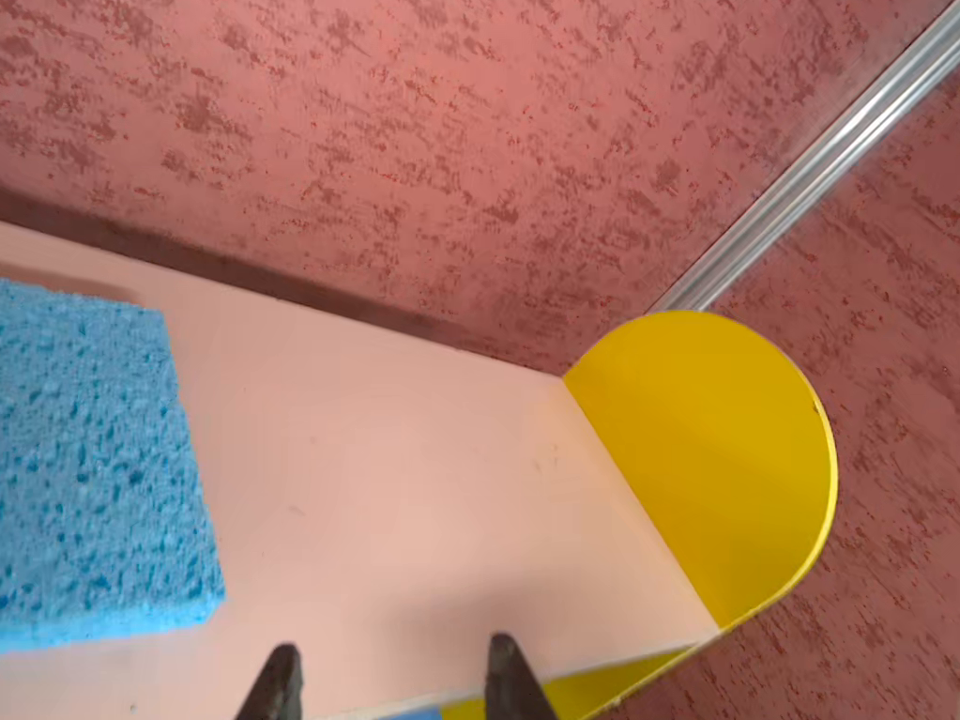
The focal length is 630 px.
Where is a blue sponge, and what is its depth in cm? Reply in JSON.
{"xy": [78, 553], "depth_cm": 18.0}
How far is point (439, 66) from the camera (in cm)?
43.8
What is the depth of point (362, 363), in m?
0.36
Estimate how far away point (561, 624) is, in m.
0.31
